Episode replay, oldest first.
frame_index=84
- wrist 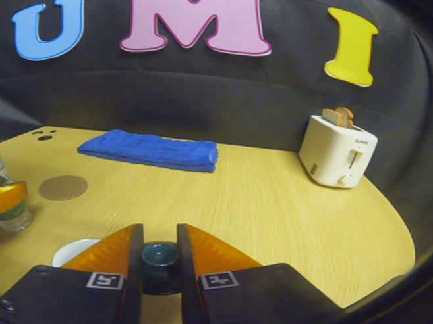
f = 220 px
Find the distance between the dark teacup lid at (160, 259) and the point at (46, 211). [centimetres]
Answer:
30cm
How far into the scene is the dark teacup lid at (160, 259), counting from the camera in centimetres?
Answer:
10cm
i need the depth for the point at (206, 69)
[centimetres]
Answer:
54cm
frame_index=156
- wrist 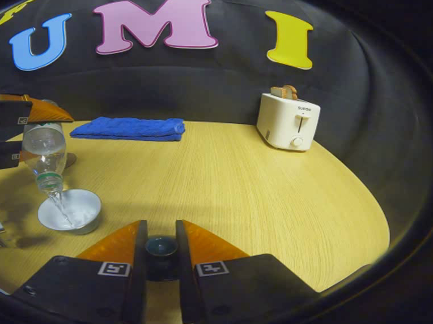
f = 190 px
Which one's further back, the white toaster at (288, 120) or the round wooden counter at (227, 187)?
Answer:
the white toaster
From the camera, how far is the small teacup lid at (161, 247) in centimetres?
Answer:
10cm
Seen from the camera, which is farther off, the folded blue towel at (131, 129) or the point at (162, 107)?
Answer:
the point at (162, 107)
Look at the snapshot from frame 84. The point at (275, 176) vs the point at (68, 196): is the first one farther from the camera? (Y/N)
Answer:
Y
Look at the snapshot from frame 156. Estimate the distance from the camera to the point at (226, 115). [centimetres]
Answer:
69cm
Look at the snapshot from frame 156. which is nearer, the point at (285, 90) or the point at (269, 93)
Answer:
the point at (285, 90)
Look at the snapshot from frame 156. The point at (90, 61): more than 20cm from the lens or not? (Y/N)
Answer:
Y
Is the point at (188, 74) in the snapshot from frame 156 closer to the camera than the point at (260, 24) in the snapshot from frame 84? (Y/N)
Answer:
N
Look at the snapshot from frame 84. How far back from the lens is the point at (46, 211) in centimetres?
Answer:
27cm
